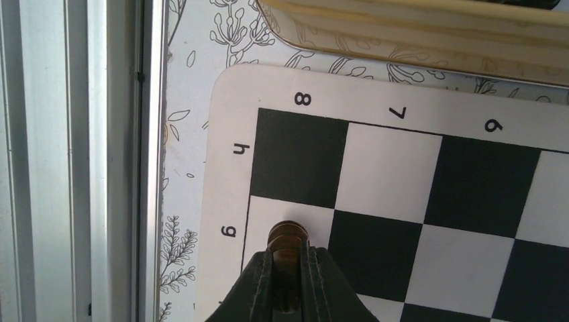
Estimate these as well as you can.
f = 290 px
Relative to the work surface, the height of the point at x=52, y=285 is 0.0 cm.
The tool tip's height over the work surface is 3.4 cm.
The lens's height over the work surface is 12.2 cm.
